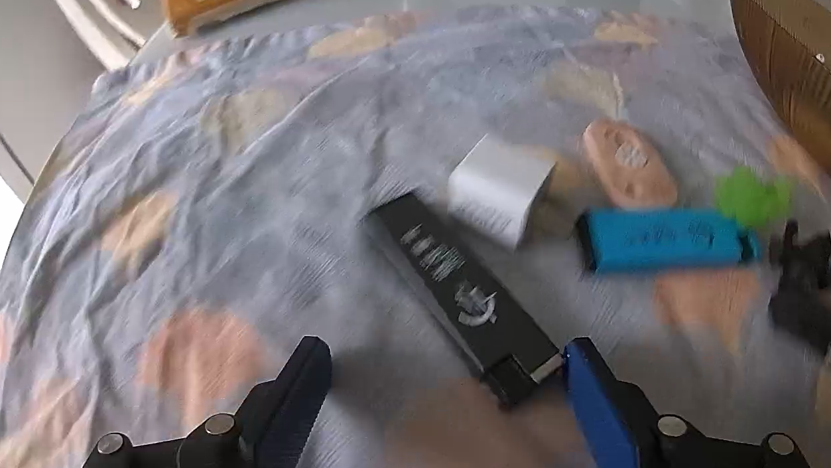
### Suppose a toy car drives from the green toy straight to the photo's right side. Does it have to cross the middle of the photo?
No.

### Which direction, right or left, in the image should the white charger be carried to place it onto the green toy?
Right.

